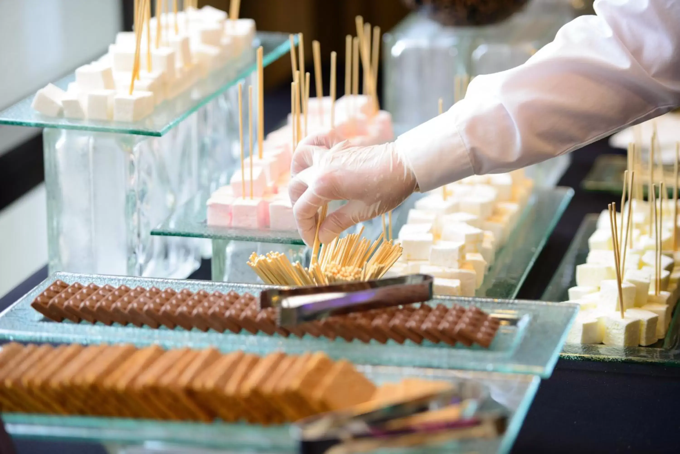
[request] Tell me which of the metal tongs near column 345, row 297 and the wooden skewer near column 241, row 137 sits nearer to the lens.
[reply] The metal tongs.
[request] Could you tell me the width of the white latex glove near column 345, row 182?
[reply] Roughly 0.3 feet.
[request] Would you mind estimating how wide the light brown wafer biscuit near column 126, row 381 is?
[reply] Roughly 0.2 feet.
